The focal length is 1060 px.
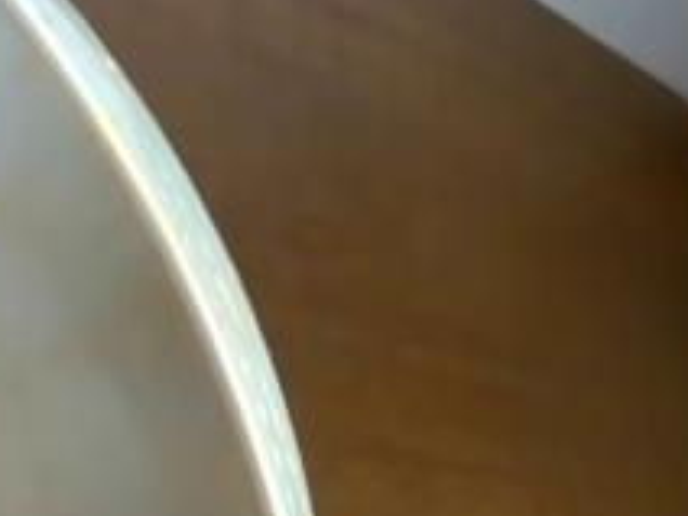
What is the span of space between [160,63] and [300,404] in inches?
5.84

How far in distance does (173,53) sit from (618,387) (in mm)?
316

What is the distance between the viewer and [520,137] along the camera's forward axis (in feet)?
2.047

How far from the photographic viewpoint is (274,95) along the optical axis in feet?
1.549

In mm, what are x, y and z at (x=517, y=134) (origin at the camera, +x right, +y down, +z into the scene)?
(101, -72, 622)

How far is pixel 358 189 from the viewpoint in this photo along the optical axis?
49.2 centimetres

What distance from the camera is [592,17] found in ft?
2.400

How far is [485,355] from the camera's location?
1.679 ft

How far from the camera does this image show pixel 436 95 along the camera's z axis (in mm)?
573

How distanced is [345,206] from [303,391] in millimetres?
101

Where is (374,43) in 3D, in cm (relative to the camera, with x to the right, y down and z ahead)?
(1.5, -11.1, 54.9)

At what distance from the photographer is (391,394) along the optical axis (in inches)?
17.73

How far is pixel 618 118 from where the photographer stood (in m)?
0.738

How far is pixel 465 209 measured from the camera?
0.551 m

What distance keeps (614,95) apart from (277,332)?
0.422 meters

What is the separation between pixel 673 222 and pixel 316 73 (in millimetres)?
339

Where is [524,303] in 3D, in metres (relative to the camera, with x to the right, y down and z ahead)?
(0.094, 0.024, 0.558)

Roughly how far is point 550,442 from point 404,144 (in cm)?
16.5
